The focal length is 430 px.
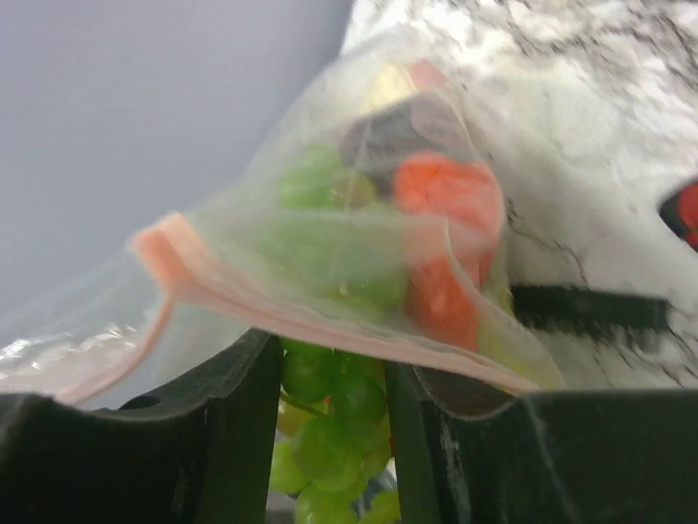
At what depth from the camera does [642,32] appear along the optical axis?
19.3 cm

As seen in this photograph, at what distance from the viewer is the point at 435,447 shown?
2.25 inches

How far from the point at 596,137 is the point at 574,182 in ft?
0.077

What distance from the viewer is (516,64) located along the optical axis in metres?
0.248

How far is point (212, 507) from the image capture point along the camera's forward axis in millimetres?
72

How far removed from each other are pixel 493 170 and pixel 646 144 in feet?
0.272

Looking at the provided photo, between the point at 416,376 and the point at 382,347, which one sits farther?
the point at 382,347

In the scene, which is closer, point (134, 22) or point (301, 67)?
point (134, 22)

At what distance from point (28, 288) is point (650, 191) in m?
0.528

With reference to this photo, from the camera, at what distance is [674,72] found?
0.183 meters

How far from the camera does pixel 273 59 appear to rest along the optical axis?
43.8 centimetres

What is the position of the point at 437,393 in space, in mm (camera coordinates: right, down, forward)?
(15, 23, 77)

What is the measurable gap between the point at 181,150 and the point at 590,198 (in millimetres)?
383

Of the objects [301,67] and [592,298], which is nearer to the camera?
[592,298]

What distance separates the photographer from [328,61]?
46.7cm

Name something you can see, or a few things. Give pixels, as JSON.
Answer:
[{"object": "red tomato", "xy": [447, 191]}, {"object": "zipper", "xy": [273, 300]}]

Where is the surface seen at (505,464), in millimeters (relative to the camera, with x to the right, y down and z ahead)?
(15, 19, 41)

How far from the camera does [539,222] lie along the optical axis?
23.3cm
